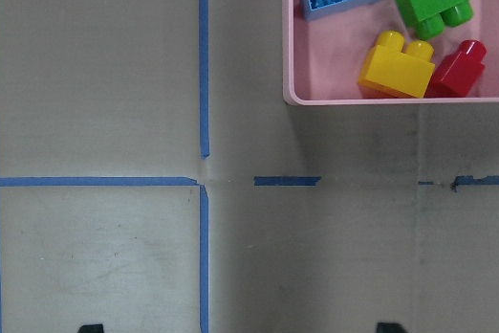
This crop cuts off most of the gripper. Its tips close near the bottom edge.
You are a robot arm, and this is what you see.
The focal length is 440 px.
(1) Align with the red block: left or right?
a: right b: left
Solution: a
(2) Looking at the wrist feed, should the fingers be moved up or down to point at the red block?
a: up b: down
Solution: a
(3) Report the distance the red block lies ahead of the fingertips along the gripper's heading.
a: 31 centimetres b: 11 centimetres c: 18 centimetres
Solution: a
